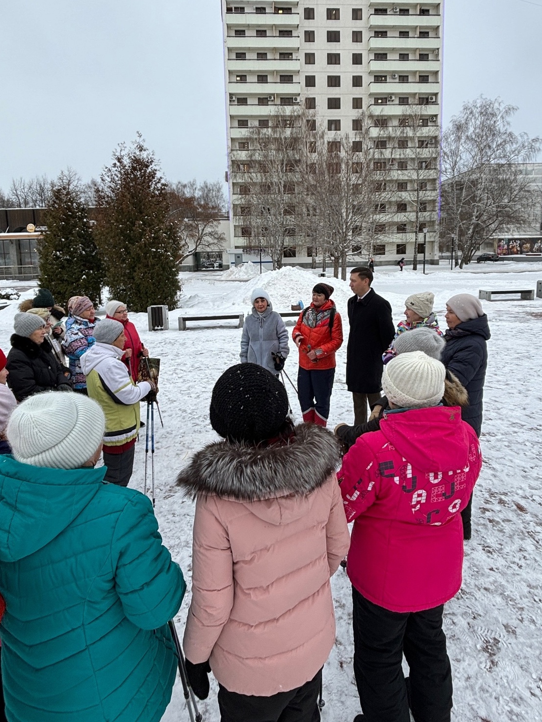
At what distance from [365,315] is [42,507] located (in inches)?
157

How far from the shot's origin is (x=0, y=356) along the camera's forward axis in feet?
11.5

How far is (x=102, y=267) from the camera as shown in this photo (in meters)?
16.9

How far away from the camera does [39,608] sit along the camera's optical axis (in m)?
1.44

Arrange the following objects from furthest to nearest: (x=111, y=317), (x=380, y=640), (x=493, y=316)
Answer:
1. (x=493, y=316)
2. (x=111, y=317)
3. (x=380, y=640)

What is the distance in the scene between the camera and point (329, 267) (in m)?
40.5

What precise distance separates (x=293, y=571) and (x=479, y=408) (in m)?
2.58

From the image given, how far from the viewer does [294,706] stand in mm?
1818

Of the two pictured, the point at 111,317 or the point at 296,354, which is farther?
the point at 296,354

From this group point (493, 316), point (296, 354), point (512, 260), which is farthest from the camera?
point (512, 260)

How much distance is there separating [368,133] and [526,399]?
3453cm

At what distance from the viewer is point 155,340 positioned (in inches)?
473

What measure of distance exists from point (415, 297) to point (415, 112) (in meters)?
43.4

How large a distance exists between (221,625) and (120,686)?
35 centimetres

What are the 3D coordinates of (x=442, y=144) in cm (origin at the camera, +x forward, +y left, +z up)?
(3617, -1410, 1787)

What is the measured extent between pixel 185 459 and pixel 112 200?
44.1 ft

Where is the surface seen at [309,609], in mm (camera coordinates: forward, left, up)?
(1722, -135, -849)

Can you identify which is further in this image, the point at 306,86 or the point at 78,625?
the point at 306,86

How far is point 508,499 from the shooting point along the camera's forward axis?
428 cm

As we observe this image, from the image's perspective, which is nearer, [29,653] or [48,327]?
[29,653]

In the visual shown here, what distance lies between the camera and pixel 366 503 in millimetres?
1938

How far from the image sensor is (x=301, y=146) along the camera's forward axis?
31.8 metres

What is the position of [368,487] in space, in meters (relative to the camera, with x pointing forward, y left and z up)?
(1.91, -0.39, -0.49)
